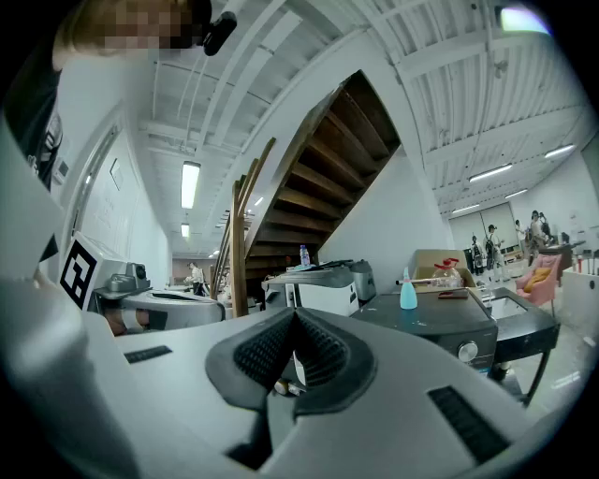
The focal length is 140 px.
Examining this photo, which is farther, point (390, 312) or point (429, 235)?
point (429, 235)

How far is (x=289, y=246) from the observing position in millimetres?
2180

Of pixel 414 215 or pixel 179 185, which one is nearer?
pixel 414 215

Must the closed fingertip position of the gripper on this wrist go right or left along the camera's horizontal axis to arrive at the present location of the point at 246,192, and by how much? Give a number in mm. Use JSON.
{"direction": "left", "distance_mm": 627}

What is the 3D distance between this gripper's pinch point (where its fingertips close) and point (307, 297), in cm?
83.4

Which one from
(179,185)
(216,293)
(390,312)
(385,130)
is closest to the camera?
(390,312)

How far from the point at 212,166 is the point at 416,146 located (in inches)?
111.13

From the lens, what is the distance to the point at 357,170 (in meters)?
1.736

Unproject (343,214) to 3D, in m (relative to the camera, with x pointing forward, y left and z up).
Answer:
(2.118, -0.669, 0.334)

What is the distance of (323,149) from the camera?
1.217 meters

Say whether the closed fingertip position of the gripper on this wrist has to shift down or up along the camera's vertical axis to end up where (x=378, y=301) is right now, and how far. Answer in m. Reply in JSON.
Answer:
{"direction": "down", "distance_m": 0.352}

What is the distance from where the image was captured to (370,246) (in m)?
1.844

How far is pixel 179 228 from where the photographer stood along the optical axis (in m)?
3.474

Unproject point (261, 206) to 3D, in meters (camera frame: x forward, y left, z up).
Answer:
(1.438, 0.403, 0.316)

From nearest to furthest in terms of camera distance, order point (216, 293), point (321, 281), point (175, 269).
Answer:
1. point (321, 281)
2. point (216, 293)
3. point (175, 269)

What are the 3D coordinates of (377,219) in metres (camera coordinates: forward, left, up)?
(1.802, -1.078, 0.233)

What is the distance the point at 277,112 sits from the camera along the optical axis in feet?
3.226

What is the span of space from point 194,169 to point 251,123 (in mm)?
844

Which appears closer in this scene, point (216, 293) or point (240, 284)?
point (240, 284)

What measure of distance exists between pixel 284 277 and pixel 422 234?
1725 mm

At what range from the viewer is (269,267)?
2.069 meters

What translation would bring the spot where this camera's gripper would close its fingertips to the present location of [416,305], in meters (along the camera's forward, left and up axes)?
(0.424, -0.580, -0.287)

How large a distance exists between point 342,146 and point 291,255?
1626 mm

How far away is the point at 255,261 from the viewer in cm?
192.5

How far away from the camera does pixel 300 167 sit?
1.275 meters

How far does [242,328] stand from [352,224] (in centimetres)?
216.1

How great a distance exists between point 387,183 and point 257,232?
1832 mm
